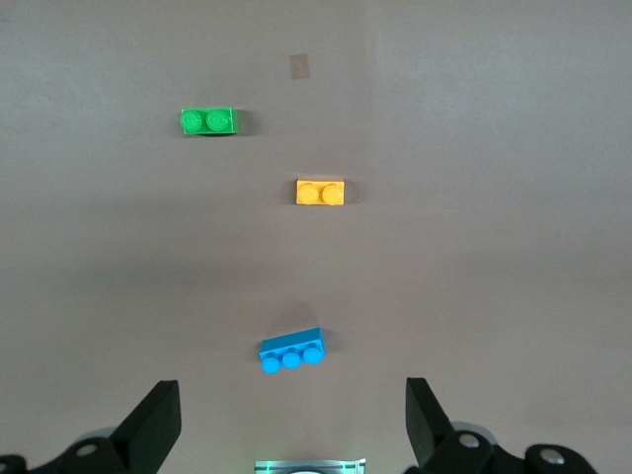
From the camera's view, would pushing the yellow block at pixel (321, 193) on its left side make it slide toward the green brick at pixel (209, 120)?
no
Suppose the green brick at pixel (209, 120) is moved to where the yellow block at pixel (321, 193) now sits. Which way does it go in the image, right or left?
right
